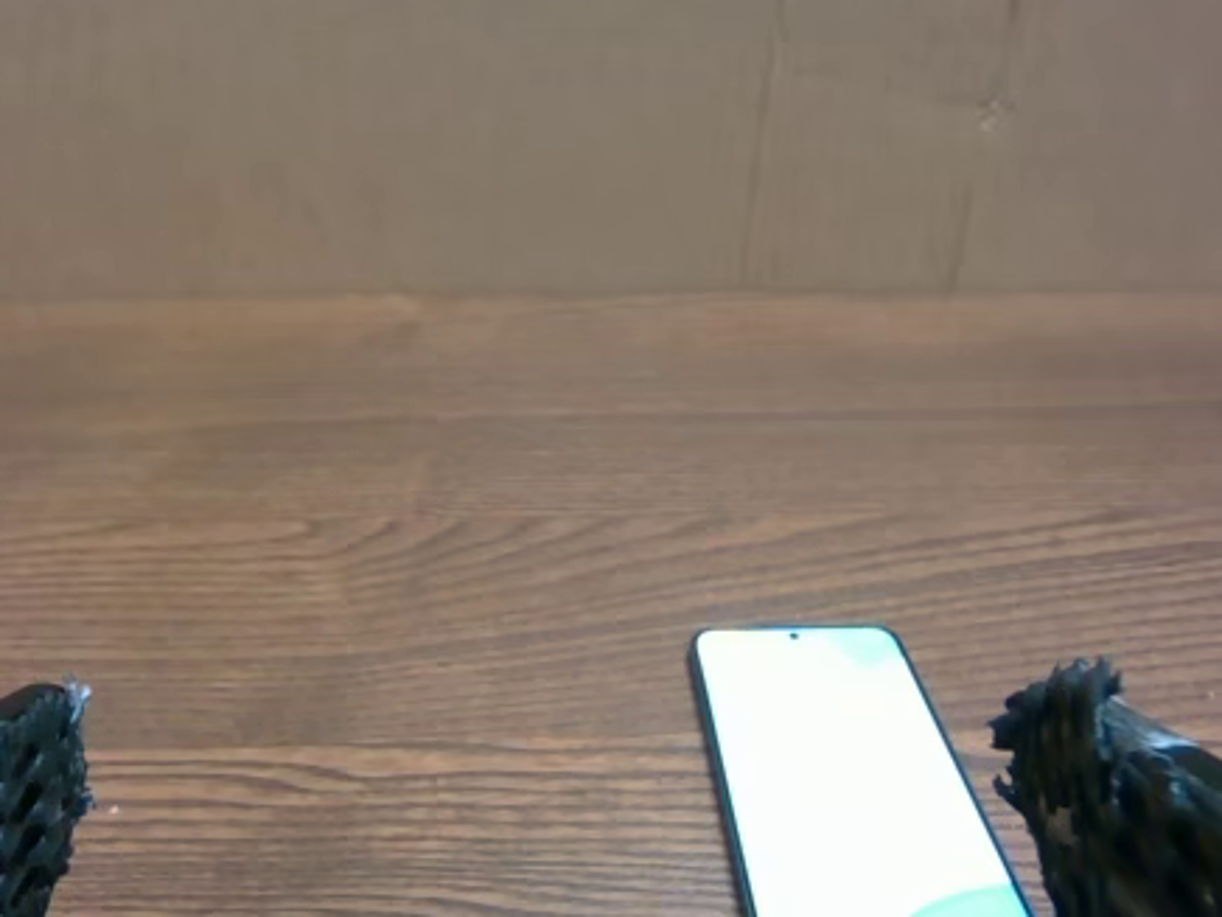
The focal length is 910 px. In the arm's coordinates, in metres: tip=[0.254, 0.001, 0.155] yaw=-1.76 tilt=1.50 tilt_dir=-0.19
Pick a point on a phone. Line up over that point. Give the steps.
Phone: pixel (850, 778)
Going straight down, the gripper lands: below the image
Error right in the image ~ 0.101 m
Error up in the image ~ 0.118 m
Image right, in the arm's axes = (cos(yaw), sin(yaw)) = (cos(-1.76), sin(-1.76)) = (-0.188, -0.982)
Image up, in the arm's axes = (-sin(yaw), cos(yaw)) = (0.982, -0.188)
Move = error right * image right + error up * image up = 0.101 * (-0.188, -0.982) + 0.118 * (0.982, -0.188) = (0.097, -0.121) m
Target = tip + move = (0.254, 0.001) + (0.097, -0.121) = (0.351, -0.120) m
Distance to move = sqrt(0.097**2 + (-0.121)**2) = 0.155 m
Lined up before moving (within 0.02 m)? 0.155 >= 0.02, so no
